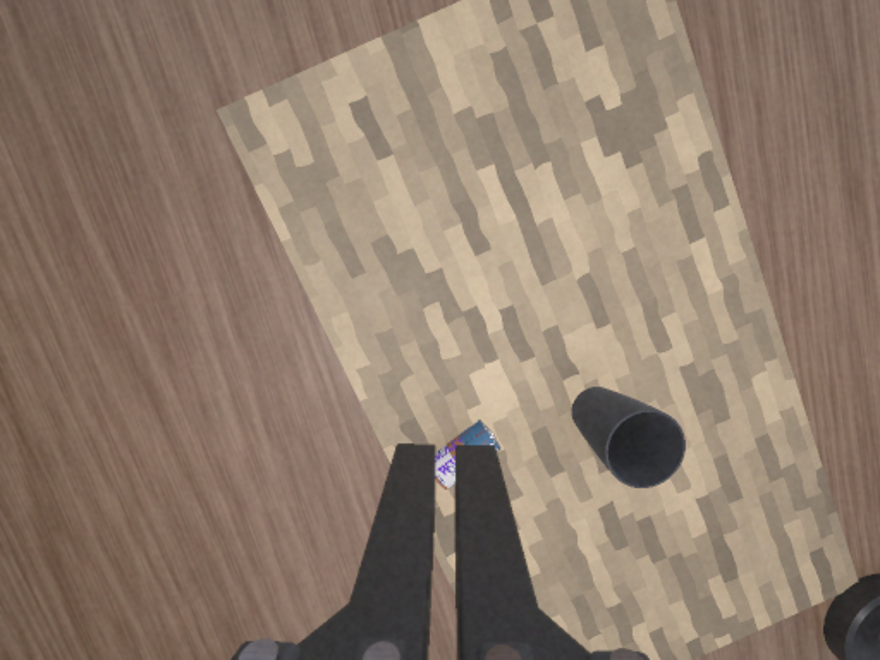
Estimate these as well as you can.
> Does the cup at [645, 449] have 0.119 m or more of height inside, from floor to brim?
no
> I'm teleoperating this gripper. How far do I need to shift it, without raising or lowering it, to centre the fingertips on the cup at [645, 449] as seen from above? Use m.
0.144
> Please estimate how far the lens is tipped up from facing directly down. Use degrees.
9
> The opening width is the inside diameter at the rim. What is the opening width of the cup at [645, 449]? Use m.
0.047
